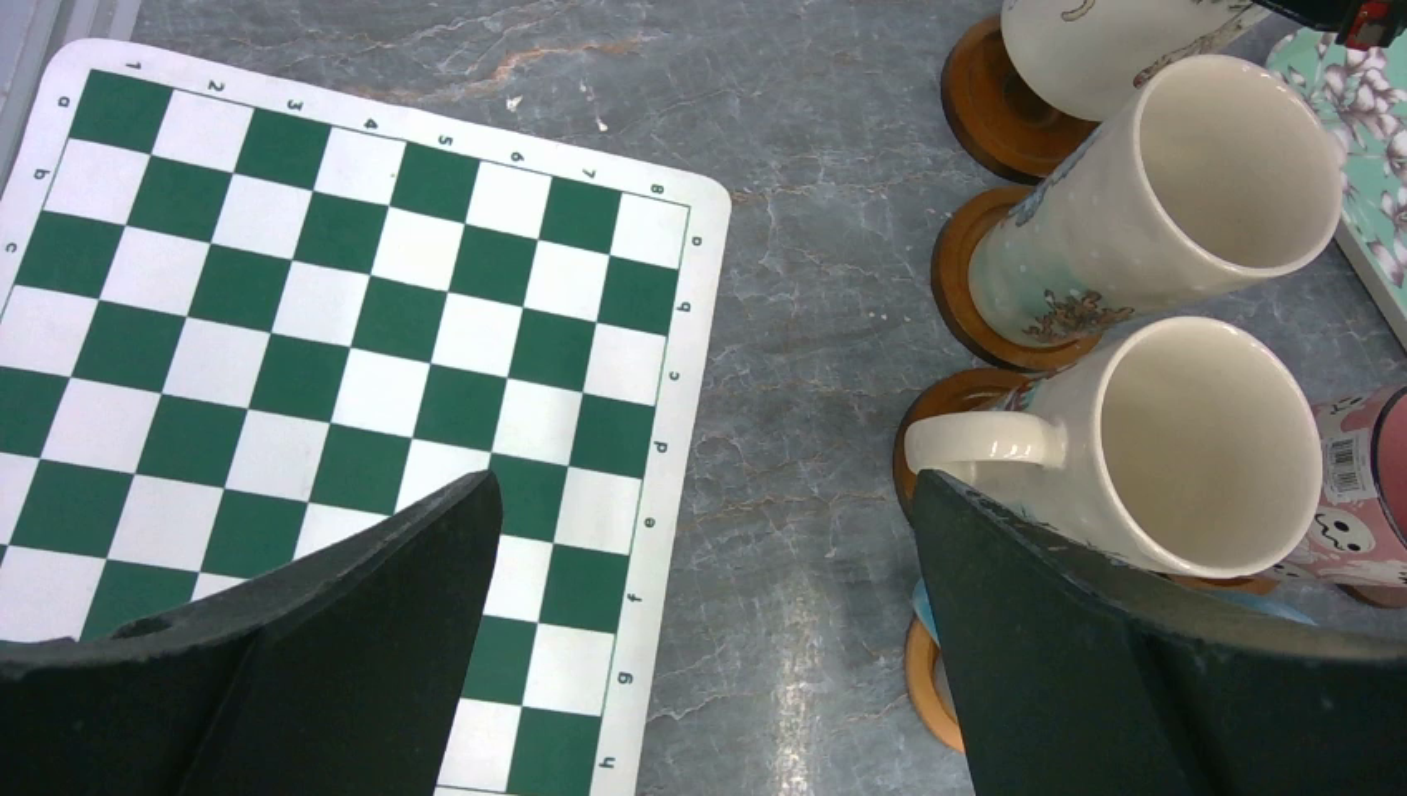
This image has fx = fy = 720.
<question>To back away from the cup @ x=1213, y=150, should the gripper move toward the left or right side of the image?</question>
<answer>left</answer>
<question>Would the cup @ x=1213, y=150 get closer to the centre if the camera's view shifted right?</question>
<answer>yes</answer>
